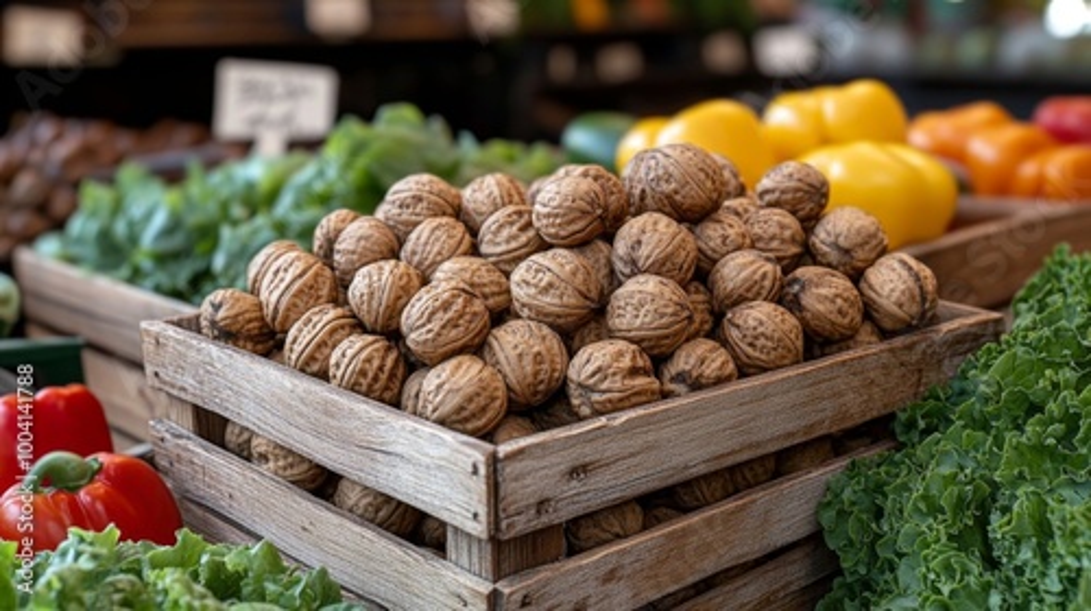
1. Checking: how far is the yellow bell pepper at (891, 186) from my camera right now?
101.2 cm
2. So which is further, the white price tag at (273, 103) or the wooden plank at (725, 422)?
the white price tag
3. camera-to-surface at (145, 101) minus camera-to-surface at (193, 430)?
104.2 cm
